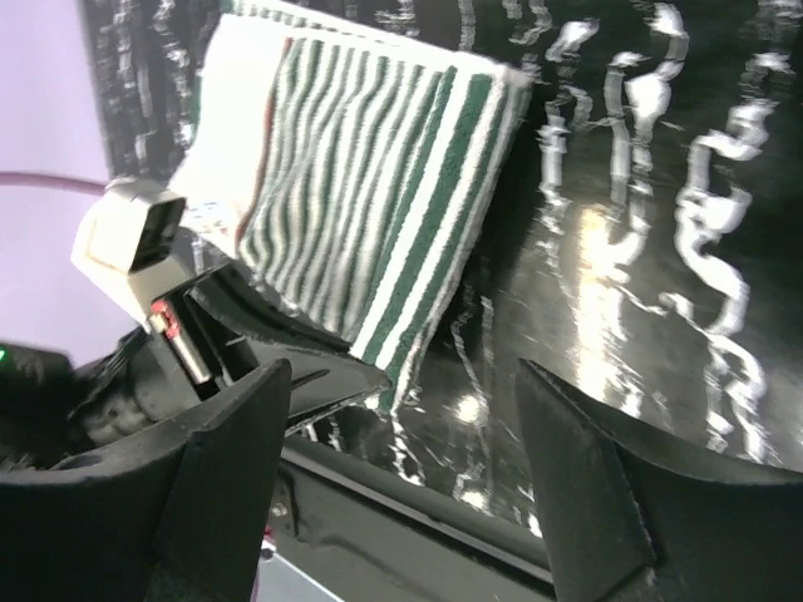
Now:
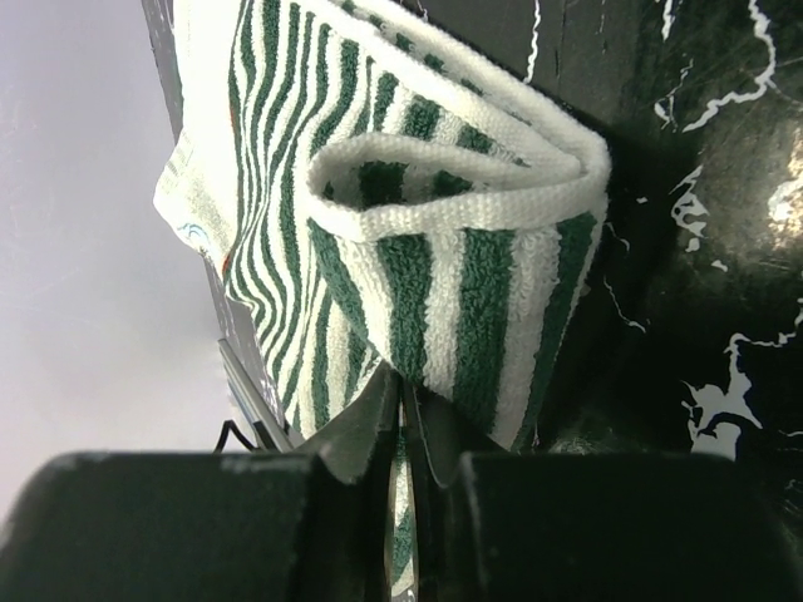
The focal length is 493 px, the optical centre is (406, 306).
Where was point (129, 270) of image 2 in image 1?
[56, 312]
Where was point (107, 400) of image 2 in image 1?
hidden
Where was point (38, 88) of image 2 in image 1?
out of view
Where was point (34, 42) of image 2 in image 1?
out of view
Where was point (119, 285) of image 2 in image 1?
[44, 327]
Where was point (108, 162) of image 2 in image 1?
[44, 210]
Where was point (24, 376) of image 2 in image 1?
out of view
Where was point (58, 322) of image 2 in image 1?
out of view
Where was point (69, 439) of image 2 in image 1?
out of view
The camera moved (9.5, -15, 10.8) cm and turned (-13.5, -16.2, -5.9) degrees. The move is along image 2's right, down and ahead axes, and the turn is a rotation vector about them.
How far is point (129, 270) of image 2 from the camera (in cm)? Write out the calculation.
Match in image 1: (56, 312)
Lens distortion: small
With the camera's turn undone = (56, 312) rotated by (13.5, 16.2, 5.9) degrees = (234, 175)
Parallax in x = 234 - 129 = 105 px
Pixels from centre = 234 - 406 = -172 px
Depth = (focal length * move right - pixels from centre * move ahead) / parallax = (493 * 9.5 - (-172) * 10.8) / 105 = (4683.5 - (-1857.6)) / 105 = 6541.1 / 105 = 62.3 cm
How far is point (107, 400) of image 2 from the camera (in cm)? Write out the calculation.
Match in image 1: hidden, so can't triangulate
Estimated depth ≈ 67.5 cm
